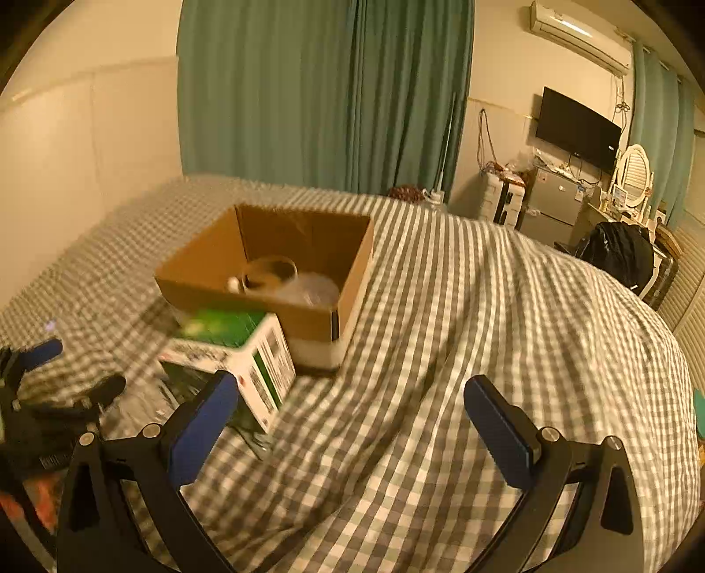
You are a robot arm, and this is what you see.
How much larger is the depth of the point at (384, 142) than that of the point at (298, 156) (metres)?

Something like 0.6 meters.

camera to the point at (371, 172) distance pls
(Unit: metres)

The point at (371, 172) sits about 2.2 meters away.

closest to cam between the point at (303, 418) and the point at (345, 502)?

The point at (345, 502) sits closer.

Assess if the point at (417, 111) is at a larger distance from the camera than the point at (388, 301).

Yes

